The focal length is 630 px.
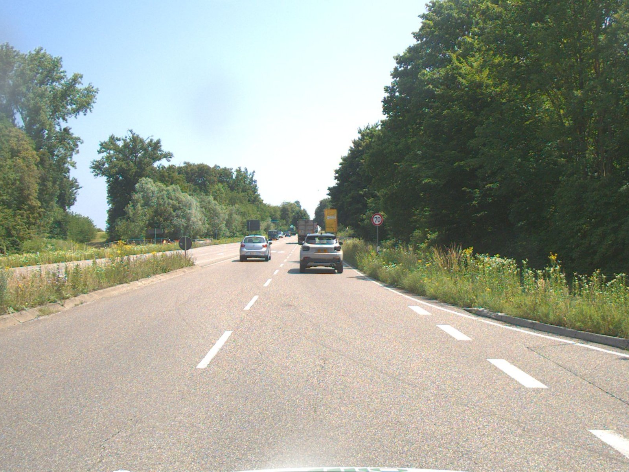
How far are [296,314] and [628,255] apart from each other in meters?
11.4

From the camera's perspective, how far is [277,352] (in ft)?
27.7

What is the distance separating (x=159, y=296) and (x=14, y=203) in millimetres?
61320

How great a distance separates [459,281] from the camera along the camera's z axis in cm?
1571

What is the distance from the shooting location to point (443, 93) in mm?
30359

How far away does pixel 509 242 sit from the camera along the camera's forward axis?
26918mm

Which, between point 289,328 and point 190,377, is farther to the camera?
point 289,328

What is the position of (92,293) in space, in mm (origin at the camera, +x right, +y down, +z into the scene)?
(-5190, 1277, 14903)

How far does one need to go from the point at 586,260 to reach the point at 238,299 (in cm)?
1163

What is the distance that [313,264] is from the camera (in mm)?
24729

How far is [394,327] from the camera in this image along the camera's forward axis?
10897 millimetres

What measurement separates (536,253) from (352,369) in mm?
18764

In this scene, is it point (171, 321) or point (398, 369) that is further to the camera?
point (171, 321)

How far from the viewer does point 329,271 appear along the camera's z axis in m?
27.3

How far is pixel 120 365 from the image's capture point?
24.7 feet

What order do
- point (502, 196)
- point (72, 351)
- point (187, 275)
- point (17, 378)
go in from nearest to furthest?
point (17, 378) → point (72, 351) → point (187, 275) → point (502, 196)

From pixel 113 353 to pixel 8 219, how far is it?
6380cm

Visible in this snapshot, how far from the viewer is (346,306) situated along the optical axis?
13920mm

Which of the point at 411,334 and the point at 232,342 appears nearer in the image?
the point at 232,342

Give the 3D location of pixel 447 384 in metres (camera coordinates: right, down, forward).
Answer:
(1.43, 1.52, 6.78)

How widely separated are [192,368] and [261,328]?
332 centimetres

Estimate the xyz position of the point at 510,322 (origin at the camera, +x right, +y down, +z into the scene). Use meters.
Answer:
(3.55, 1.49, 11.46)

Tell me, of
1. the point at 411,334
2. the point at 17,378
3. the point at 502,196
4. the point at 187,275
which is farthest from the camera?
the point at 502,196
